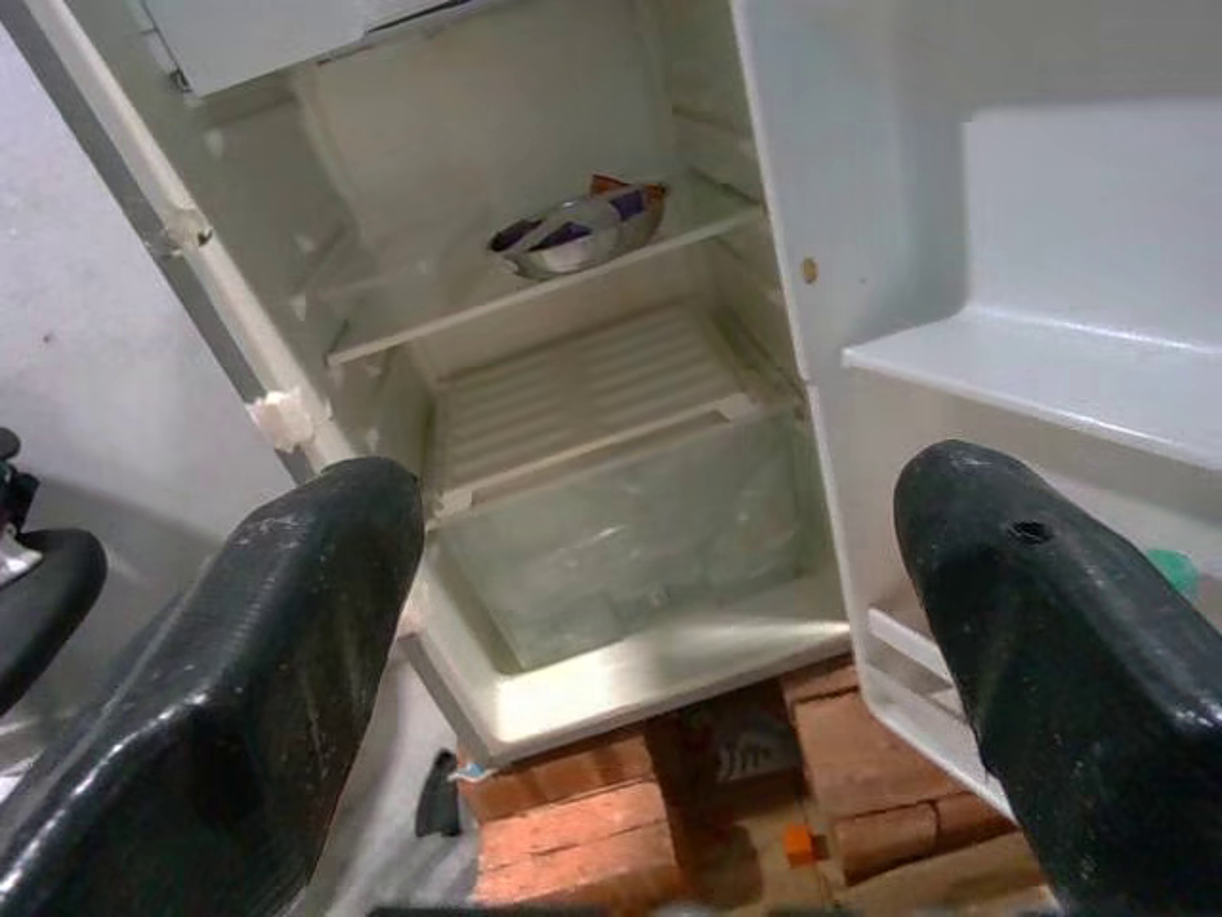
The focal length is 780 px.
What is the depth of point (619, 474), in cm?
72.8
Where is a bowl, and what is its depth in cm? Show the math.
Location: (573, 224)
Endpoints: (503, 259), (663, 206)
Size in pixels = √((663 - 503)² + (259 - 206)²) = 169 px
Actual size ≈ 13.5 cm
Depth = focal length × actual size / size in pixels = 780 × 13.5 / 169 = 62.3 cm
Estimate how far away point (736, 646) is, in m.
0.787
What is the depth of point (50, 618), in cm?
84.4
